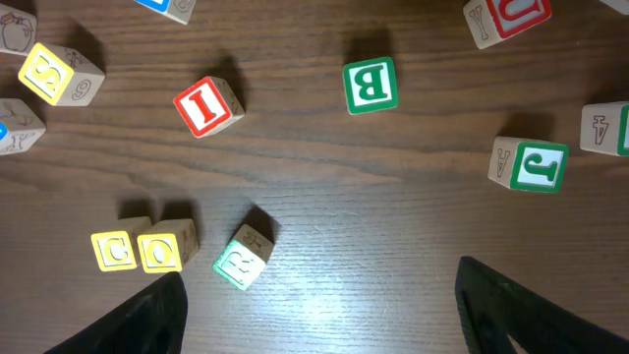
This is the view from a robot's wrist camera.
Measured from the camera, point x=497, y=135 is 0.220 m away.
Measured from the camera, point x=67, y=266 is 0.272 m away.
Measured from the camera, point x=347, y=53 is 0.217 m away.
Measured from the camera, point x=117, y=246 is 0.229 m away.
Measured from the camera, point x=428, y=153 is 0.227 m away.
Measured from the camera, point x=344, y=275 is 0.252 m away.
